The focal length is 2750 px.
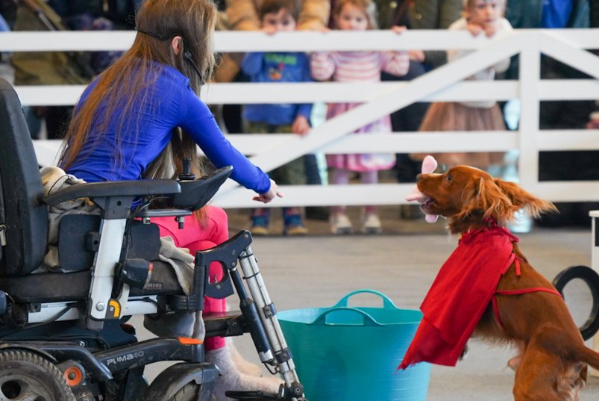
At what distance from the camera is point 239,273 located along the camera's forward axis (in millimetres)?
7614

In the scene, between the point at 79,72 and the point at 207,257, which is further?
the point at 79,72

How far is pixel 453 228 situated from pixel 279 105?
882 cm

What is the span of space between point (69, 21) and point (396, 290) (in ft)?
13.8

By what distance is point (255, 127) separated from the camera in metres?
16.9

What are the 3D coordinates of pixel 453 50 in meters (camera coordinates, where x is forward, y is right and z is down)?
(16.86, 0.95, -0.92)

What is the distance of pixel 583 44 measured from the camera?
17.0 meters

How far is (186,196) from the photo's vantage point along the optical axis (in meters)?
7.35

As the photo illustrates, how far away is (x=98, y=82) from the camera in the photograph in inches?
309

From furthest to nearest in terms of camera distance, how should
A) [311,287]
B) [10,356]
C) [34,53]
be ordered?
1. [34,53]
2. [311,287]
3. [10,356]

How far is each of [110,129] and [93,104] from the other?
160 millimetres

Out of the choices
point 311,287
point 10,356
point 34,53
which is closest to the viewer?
point 10,356

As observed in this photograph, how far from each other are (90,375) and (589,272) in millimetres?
2990

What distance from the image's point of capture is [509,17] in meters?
17.4

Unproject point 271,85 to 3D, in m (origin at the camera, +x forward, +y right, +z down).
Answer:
(16.40, -0.16, -0.68)

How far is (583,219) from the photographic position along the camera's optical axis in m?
17.4

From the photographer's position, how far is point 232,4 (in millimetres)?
16462

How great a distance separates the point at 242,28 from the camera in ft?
53.9

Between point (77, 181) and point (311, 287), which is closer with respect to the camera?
point (77, 181)

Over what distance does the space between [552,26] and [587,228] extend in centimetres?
129

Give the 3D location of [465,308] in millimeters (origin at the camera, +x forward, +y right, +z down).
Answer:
(7722, 467, 304)

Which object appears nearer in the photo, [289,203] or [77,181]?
[77,181]

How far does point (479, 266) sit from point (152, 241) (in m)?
0.97
